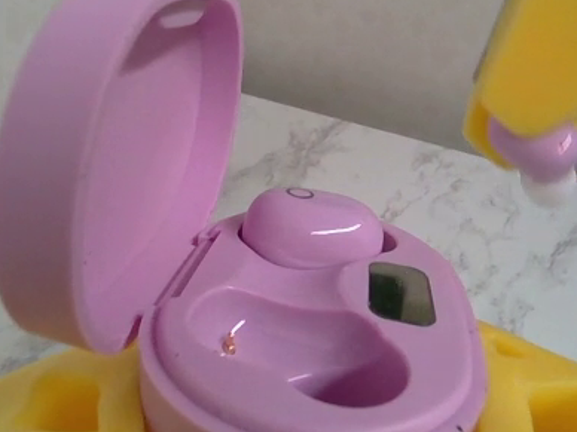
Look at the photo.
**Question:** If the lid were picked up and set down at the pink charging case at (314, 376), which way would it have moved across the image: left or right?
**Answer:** right

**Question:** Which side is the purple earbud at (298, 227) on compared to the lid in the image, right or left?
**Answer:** right

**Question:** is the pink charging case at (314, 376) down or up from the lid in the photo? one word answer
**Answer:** down

